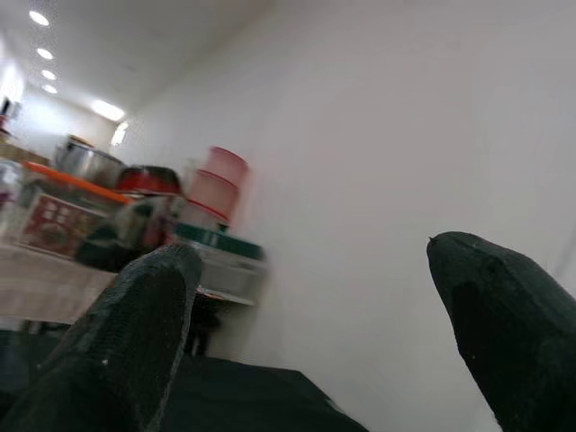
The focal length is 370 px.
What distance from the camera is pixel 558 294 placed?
0.066 metres

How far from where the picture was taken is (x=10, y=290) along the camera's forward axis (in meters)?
1.096

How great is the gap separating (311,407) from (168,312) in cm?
82.3

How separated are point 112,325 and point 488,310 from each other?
0.072 metres

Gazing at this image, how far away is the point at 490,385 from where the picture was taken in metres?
0.074

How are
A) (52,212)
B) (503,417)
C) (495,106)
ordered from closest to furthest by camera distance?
(503,417) < (495,106) < (52,212)

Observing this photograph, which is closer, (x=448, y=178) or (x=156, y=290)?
(x=156, y=290)

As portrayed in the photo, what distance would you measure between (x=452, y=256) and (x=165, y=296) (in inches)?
2.60

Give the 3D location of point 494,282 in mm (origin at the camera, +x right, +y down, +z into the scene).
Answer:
(41, 14, 73)

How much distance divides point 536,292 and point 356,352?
32.95 inches

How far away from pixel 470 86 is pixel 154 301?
94.1 centimetres

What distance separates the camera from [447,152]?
0.832 meters

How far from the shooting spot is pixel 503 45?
818 millimetres

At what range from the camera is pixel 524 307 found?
6.6 cm

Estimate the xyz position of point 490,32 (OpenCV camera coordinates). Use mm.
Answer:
(462, -423, 846)

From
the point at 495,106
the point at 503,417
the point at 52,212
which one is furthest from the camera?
the point at 52,212

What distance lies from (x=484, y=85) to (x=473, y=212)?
0.297 m

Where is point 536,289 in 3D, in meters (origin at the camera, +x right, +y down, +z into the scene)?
(0.046, 0.014, 0.068)

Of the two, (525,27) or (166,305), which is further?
(525,27)

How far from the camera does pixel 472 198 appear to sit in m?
0.774

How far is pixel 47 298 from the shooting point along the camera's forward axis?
45.03 inches

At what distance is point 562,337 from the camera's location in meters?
0.060
